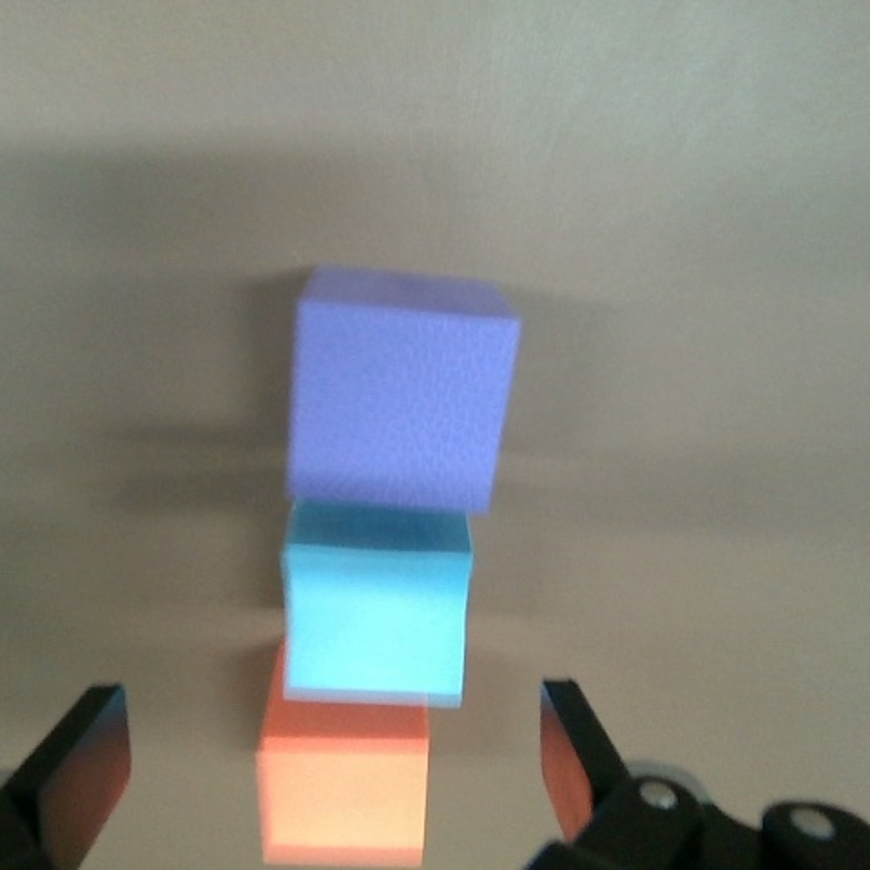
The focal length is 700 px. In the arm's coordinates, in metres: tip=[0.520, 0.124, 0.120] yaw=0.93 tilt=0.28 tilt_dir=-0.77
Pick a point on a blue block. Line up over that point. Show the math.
Blue block: pixel (403, 357)
Where the gripper would land: (349, 571)
Offset right in the picture: about 0.016 m
Offset up in the picture: about 0.063 m
Picture right, in the arm's axes = (cos(yaw), sin(yaw)) = (cos(0.93), sin(0.93)) = (0.598, 0.802)
Picture up, in the arm's axes = (-sin(yaw), cos(yaw)) = (-0.802, 0.598)
Move = offset right * picture right + offset up * picture up = 0.016 * (0.598, 0.802) + 0.063 * (-0.802, 0.598) = (-0.041, 0.051) m
Target = tip + move = (0.520, 0.124) + (-0.041, 0.051) = (0.479, 0.175) m
Distance to move = sqrt((-0.041)^2 + 0.051^2) = 0.065 m
Lined up before moving (within 0.02 m)? 0.065 >= 0.02, so no
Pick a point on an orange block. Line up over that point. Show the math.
Orange block: pixel (343, 769)
Where the gripper would land: (349, 571)
Offset right in the picture: about -0.005 m
Offset up in the picture: about -0.096 m
Picture right, in the arm's axes = (cos(yaw), sin(yaw)) = (cos(0.93), sin(0.93)) = (0.598, 0.802)
Picture up, in the arm's axes = (-sin(yaw), cos(yaw)) = (-0.802, 0.598)
Move = offset right * picture right + offset up * picture up = -0.005 * (0.598, 0.802) + (-0.096) * (-0.802, 0.598) = (0.074, -0.061) m
Target = tip + move = (0.520, 0.124) + (0.074, -0.061) = (0.594, 0.063) m
Distance to move = sqrt(0.074^2 + (-0.061)^2) = 0.096 m
Lined up before moving (within 0.02 m)? 0.096 >= 0.02, so no
